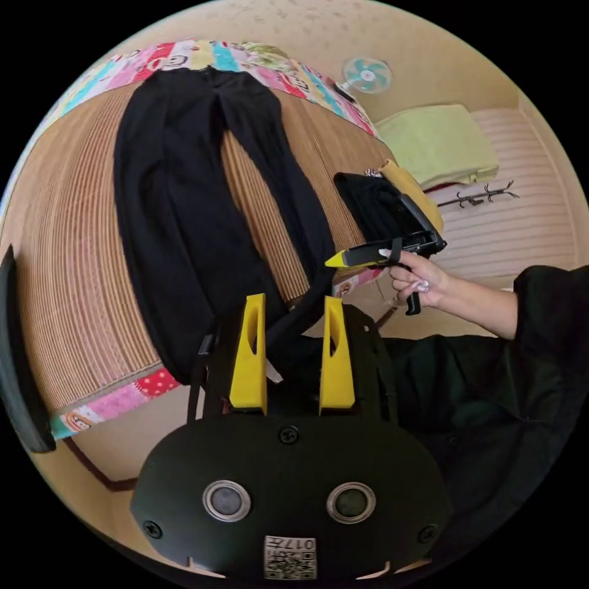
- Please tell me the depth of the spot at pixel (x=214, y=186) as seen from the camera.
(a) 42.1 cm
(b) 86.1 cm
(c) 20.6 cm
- c
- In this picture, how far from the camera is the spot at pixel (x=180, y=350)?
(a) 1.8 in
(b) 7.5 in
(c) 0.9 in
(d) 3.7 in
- b
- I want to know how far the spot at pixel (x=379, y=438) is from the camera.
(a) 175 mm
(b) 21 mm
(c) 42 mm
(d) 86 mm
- c
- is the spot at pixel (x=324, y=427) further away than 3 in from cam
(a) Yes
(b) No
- b
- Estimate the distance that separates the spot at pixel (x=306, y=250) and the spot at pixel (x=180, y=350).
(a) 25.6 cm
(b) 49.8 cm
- a
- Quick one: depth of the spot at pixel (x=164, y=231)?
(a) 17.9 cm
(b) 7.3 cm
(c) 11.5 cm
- a
